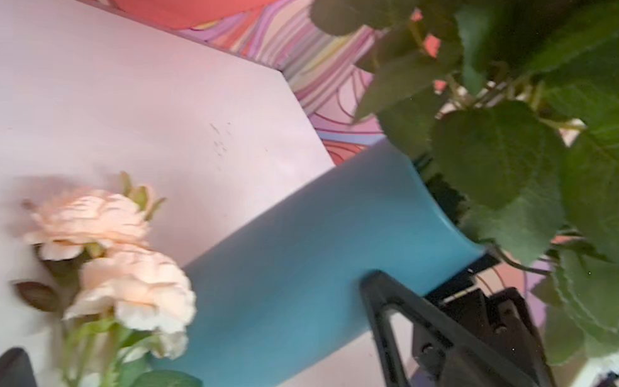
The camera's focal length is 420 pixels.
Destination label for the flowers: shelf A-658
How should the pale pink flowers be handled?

Hold them gently by the stems so the petals aren't crushed.

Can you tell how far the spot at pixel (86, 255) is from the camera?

Approximately 24.4 centimetres

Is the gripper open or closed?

It looks open.

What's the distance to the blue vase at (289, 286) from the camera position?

Approximately 25.1 centimetres

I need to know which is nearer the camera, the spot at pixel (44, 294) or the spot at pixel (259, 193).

The spot at pixel (44, 294)

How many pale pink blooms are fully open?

There are two large open pale pink blooms.

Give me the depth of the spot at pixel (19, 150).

Approximately 28.1 centimetres

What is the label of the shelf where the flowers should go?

A-658

